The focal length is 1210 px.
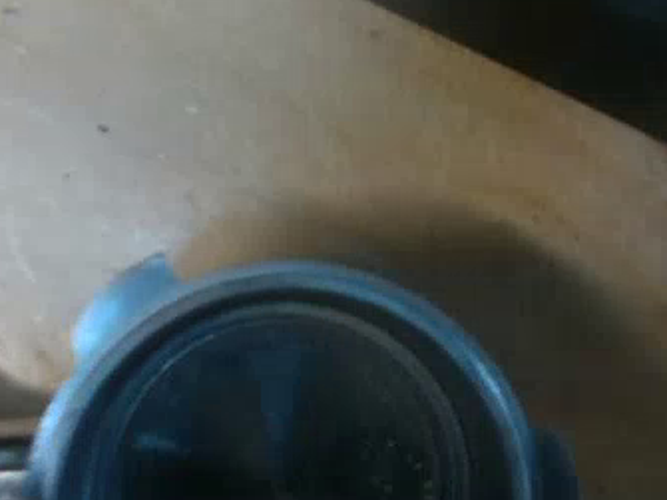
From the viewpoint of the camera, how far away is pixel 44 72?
0.169m

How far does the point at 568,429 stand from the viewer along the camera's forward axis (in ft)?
0.562

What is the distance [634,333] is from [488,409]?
0.121ft

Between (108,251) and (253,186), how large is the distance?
2.2cm

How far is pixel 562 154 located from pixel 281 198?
3.9 centimetres

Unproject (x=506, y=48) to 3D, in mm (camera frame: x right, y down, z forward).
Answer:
(22, -26, 158)

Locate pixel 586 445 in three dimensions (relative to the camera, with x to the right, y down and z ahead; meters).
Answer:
(0.035, 0.027, 0.171)

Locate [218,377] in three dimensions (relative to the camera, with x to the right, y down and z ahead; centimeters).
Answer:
(-1.5, 1.6, 15.3)

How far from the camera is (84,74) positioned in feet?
0.553

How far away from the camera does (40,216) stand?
0.556 feet

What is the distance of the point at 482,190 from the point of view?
169 millimetres

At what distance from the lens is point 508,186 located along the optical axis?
0.169 meters

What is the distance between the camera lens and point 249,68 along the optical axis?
169 millimetres

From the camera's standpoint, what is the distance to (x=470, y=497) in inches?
5.88

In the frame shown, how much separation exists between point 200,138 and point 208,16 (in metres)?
0.017

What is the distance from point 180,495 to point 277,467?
0.043ft

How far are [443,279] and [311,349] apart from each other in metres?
0.027

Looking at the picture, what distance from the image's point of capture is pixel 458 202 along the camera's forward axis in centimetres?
17.0
